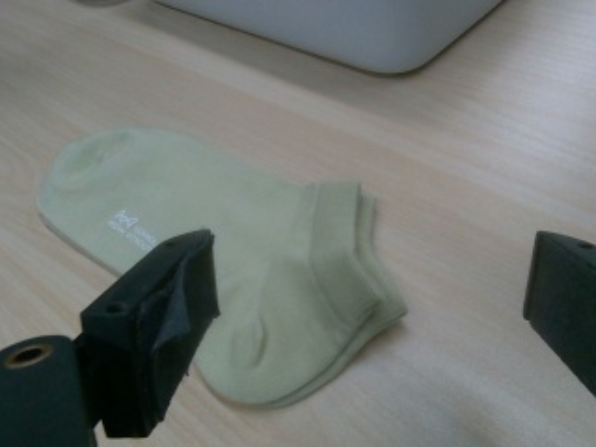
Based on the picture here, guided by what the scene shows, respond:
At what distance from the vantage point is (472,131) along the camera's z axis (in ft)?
0.683

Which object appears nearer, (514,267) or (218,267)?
(514,267)

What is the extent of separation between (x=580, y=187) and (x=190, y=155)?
198 mm

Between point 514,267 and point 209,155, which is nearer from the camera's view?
point 514,267

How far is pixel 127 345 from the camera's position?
0.065 meters

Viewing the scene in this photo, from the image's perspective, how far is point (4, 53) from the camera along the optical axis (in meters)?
0.357

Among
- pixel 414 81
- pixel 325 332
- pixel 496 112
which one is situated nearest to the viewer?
pixel 325 332

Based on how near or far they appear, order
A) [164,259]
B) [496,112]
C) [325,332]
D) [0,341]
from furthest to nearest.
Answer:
[496,112] > [0,341] > [325,332] > [164,259]

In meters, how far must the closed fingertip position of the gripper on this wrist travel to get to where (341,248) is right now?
0.046

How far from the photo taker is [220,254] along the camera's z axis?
0.185 m

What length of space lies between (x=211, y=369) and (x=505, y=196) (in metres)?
0.145

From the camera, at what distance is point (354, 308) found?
0.143m

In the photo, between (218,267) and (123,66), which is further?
(123,66)

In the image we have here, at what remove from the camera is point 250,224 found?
19.3 centimetres

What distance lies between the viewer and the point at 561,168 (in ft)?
0.597

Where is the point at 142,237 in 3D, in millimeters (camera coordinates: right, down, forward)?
(-73, 7, 200)

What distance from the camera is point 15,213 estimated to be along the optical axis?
227 millimetres

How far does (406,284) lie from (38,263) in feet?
0.561

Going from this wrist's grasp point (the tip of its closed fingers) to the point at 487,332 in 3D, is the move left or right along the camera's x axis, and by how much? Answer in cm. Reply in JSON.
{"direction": "right", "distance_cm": 5.0}

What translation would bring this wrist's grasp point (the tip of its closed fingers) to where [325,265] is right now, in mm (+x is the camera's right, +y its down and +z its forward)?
(-8, 10, 49)

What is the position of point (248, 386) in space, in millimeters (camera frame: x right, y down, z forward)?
(-17, 57, 145)

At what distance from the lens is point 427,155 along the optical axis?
0.202 meters

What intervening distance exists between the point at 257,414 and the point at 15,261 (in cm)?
14.5

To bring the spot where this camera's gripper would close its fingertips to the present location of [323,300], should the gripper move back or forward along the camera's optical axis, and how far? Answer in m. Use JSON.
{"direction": "forward", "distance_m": 0.043}

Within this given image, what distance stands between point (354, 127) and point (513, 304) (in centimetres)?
12.6

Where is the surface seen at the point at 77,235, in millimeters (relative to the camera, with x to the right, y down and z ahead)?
(-107, 6, 208)
